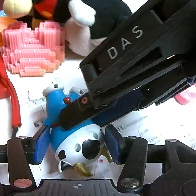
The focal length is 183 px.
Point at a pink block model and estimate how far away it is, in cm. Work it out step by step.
Pixel: (35, 48)
Edges: (32, 29), (34, 76)
Size in pixels = sqrt((34 - 32)^2 + (76 - 29)^2) = 47 px
Actual size ≈ 6.8 cm
Distance from the camera = focal length * actual size / size in pixels = 183 * 6.8 / 47 = 26.5 cm
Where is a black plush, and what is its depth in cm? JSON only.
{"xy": [81, 4], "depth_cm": 20.5}
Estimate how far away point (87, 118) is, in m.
0.131
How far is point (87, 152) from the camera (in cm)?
13.5
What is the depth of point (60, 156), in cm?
13.6
